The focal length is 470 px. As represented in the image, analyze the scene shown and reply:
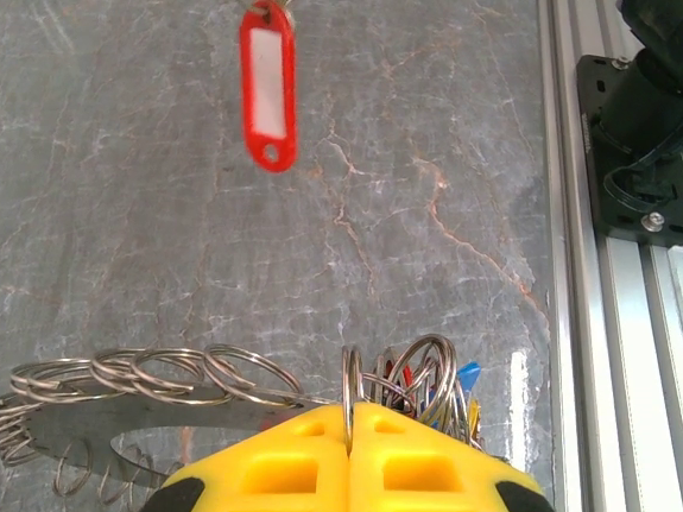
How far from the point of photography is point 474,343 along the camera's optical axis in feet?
0.899

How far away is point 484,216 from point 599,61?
221mm

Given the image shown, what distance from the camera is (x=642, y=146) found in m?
0.331

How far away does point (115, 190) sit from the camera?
0.322 metres

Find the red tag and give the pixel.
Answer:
(267, 82)

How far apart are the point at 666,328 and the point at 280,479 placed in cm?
29.8

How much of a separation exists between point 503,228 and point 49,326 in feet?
0.953

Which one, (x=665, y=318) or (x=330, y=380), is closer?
(x=330, y=380)

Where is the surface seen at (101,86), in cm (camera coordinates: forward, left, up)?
(37.9, 19.6, 13.9)

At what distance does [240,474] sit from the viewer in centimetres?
6.8

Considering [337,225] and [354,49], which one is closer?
[337,225]

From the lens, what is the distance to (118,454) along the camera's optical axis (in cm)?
22.9

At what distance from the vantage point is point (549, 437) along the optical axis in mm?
247

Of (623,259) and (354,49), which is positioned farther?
(354,49)

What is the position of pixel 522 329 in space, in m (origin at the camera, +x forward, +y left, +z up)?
(0.280, -0.109, -0.044)

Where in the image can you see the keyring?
[159,398]

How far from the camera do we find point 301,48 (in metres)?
0.419

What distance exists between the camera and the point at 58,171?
329mm

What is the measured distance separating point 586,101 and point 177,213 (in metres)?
0.338
